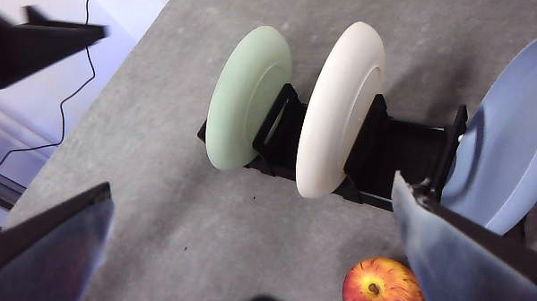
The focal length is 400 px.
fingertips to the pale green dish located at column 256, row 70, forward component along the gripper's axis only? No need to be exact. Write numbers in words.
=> thirteen inches
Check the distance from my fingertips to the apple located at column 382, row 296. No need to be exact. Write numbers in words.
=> three inches
